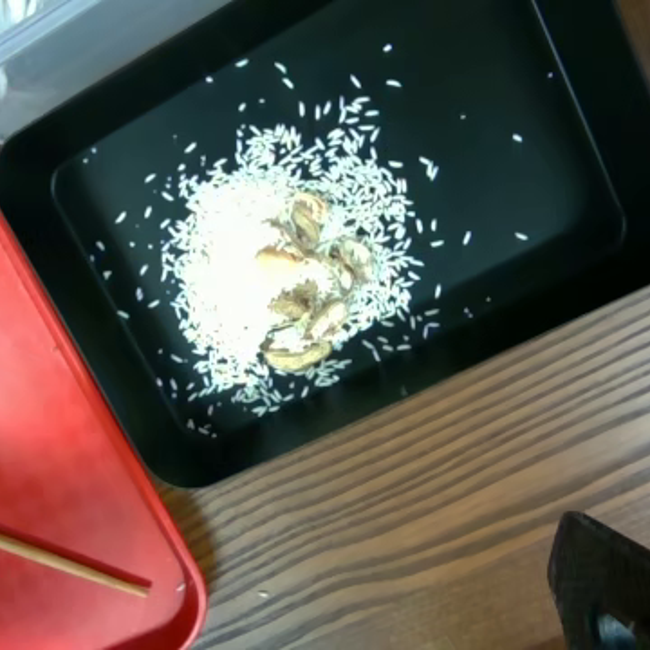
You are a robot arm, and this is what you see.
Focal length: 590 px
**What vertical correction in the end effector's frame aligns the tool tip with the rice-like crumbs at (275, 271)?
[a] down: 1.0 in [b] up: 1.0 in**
a

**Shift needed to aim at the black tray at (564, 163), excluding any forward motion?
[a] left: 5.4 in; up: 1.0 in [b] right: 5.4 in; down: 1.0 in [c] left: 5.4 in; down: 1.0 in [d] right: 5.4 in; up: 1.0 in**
d

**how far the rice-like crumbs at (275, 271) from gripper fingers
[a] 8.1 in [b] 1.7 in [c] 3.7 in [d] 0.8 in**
a

